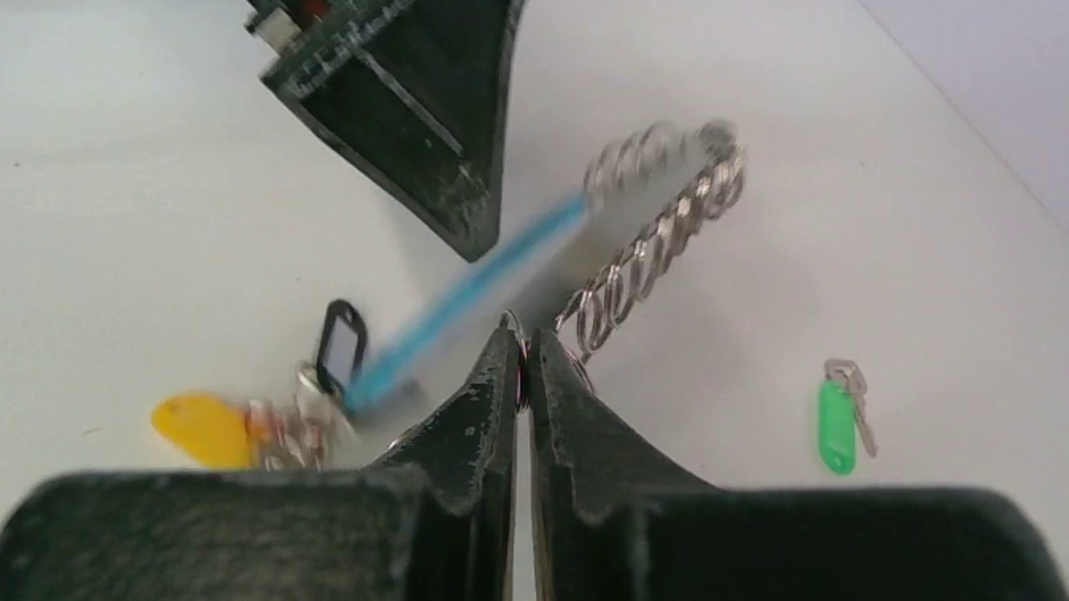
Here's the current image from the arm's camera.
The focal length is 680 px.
| the yellowish-tagged key at (x=202, y=424) maximum length (m) | 0.038 |
